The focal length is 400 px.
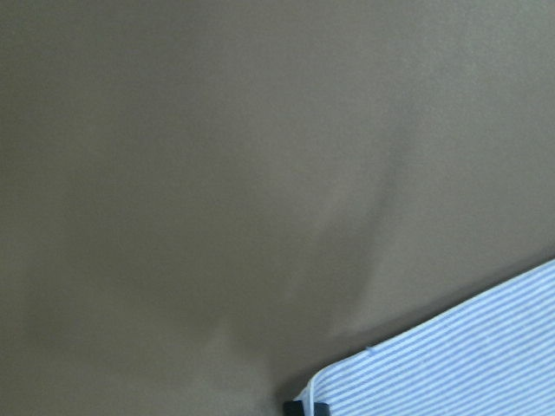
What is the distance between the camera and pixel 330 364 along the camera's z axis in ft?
0.520

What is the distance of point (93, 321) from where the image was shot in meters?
0.147

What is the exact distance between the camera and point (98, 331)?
5.79 inches

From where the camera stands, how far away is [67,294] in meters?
0.145

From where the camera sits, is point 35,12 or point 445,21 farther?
point 445,21

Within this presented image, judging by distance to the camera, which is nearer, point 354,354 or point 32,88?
point 32,88

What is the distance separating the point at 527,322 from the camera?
0.165 meters

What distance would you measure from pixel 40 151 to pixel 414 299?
0.151 metres

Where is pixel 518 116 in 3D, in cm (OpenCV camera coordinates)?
(9.8, -3.9, 16.5)

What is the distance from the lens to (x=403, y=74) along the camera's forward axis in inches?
6.20

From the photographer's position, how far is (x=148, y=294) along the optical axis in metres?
0.149

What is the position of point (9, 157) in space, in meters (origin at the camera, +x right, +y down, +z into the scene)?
(-0.093, -0.019, 0.140)

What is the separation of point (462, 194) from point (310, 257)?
0.221 feet

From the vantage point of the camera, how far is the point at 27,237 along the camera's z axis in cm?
14.2

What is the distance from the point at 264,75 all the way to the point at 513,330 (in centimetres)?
14.3

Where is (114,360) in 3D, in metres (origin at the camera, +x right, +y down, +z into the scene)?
(-0.060, 0.055, 0.148)

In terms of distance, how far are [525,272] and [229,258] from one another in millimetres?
123

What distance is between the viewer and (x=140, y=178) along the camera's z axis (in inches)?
5.77

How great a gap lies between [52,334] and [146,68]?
10.2 cm

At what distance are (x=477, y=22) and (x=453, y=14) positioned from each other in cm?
1.0
